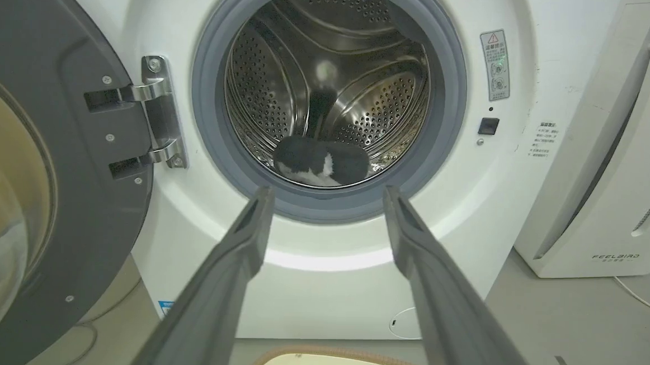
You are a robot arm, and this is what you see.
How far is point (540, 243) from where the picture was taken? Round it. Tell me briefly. Judging by eye, point (540, 243) is 0.71 meters from the camera.
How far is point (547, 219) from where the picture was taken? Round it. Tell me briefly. Judging by eye, point (547, 219) is 0.69 meters from the camera.
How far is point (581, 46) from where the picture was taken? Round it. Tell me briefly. Judging by eye, point (581, 46) is 0.28 meters from the camera.
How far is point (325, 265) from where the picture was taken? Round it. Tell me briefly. Judging by eye, point (325, 265) is 0.46 meters from the camera.
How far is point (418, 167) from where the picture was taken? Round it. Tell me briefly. Judging by eye, point (418, 167) is 0.39 meters from the camera.
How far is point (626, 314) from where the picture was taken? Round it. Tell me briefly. Judging by eye, point (626, 314) is 0.63 meters from the camera.
